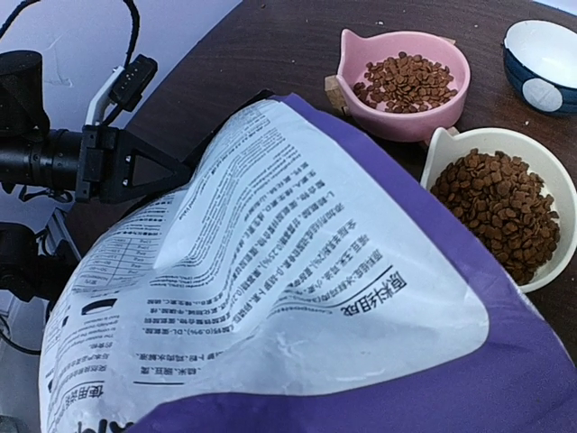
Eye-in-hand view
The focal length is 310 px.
<question>Who's closer to the camera, the point at (85, 191) or the point at (83, 247)? Format: JSON</question>
<answer>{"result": "point at (85, 191)"}</answer>
<question>From this vantage point, how far off is the point at (395, 73) (millimeters)? Format: JSON</question>
<answer>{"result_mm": 283}</answer>
<question>Find the distance between the point at (395, 73) and the point at (220, 32). Use millimeters. Format: JSON</question>
<answer>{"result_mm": 403}</answer>
<question>need distance the point at (85, 191) to the point at (83, 247)
Use millimeters. Format: JSON</question>
<answer>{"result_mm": 262}</answer>
<question>Depth-wise, the point at (141, 13) or the point at (412, 28): which comes first? Format: JSON</question>
<answer>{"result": "point at (412, 28)"}</answer>
<question>From the camera, how far is the point at (220, 32) (millimeters)? Format: JSON</question>
<answer>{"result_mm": 519}</answer>
<question>In this picture, how far from the camera is the point at (500, 78) (millimeters)? Format: JSON</question>
<answer>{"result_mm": 268}</answer>
